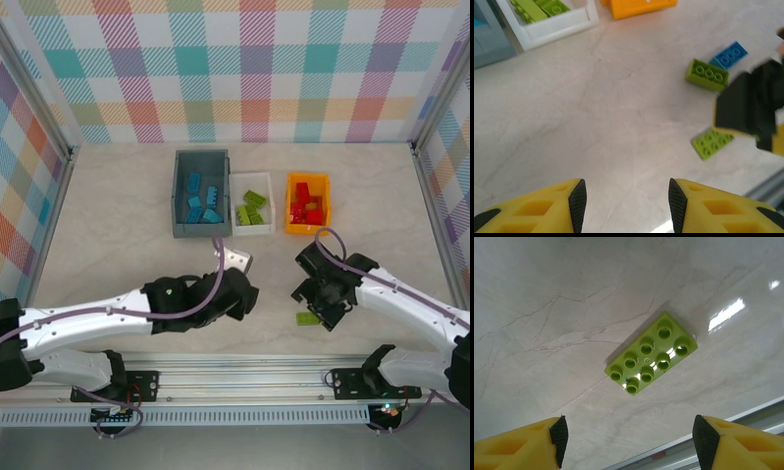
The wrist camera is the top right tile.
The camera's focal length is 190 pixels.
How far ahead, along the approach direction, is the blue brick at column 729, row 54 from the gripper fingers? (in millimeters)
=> 268
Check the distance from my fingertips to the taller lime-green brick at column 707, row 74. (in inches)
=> 10.9
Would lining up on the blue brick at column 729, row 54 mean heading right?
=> Yes
